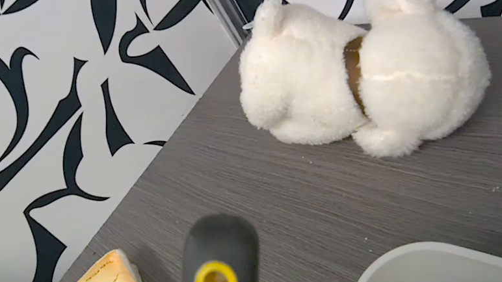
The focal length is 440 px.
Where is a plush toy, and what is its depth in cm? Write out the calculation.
Location: (389, 85)
Opposite edges: (241, 86), (486, 60)
Apparent size = sqrt((486 - 241)^2 + (86 - 60)^2) = 246 px
Real size ≈ 22.6 cm
Depth = focal length * real size / apparent size = 440 * 22.6 / 246 = 40.4 cm
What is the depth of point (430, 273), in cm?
30.9
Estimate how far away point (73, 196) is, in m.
0.691
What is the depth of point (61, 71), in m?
0.657
